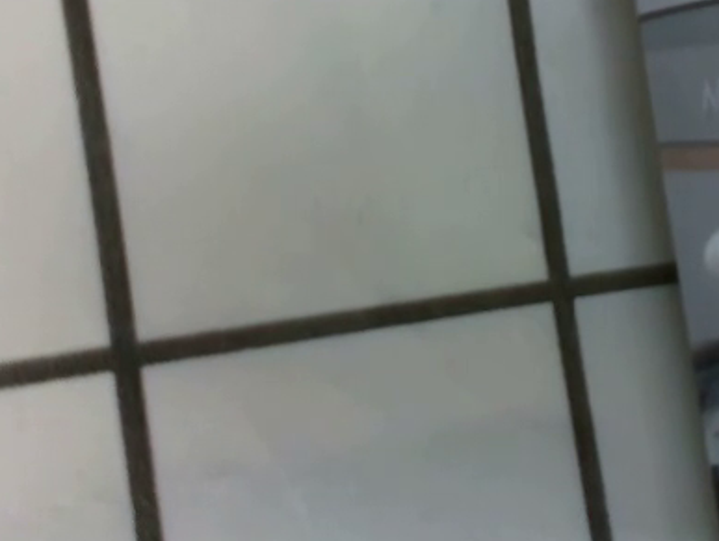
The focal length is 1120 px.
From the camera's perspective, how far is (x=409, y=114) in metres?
0.164

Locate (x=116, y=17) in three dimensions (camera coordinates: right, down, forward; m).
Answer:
(-0.032, -0.033, 0.151)

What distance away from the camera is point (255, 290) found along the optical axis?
0.509 feet

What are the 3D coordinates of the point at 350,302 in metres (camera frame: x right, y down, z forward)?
(-0.001, 0.004, 0.159)

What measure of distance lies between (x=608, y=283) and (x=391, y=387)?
39 mm

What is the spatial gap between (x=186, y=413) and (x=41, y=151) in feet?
0.127

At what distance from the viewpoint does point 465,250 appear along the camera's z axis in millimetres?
166

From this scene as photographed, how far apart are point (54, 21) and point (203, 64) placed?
20 mm

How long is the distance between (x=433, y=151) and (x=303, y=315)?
3.1 centimetres

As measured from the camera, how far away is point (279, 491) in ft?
0.507

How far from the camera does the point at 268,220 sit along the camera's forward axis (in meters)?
0.156

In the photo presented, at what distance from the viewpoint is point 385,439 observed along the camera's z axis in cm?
16.0

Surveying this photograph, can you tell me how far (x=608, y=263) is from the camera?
17.4 cm

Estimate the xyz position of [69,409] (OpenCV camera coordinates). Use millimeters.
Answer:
(-37, 18, 146)

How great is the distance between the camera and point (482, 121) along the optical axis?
16.8cm

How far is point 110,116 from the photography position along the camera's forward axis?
0.150 metres

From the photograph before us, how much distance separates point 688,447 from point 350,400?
0.186 feet

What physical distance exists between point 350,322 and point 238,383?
1.8 centimetres
